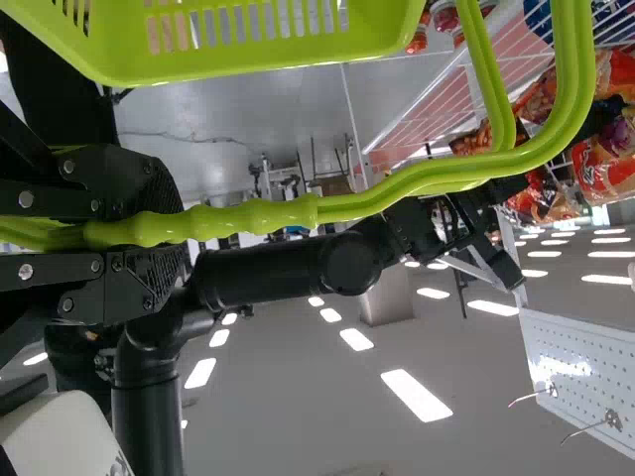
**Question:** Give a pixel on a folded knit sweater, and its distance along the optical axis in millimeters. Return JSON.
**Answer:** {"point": null, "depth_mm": null}

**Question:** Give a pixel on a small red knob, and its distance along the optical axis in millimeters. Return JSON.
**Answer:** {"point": null, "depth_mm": null}

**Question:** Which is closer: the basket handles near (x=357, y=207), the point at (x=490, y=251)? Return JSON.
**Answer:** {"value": "basket handles near (x=357, y=207)"}

